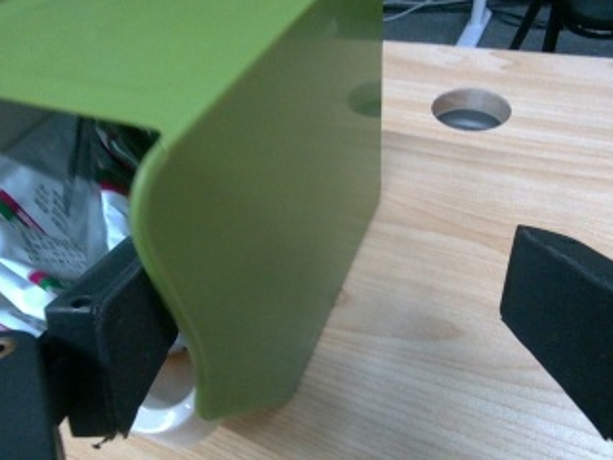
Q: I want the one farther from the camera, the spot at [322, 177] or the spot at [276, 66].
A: the spot at [322, 177]
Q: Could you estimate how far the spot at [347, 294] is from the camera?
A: 19.5 centimetres
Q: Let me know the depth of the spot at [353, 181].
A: 17.3 centimetres
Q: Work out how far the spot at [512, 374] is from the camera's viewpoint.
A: 16.2 centimetres
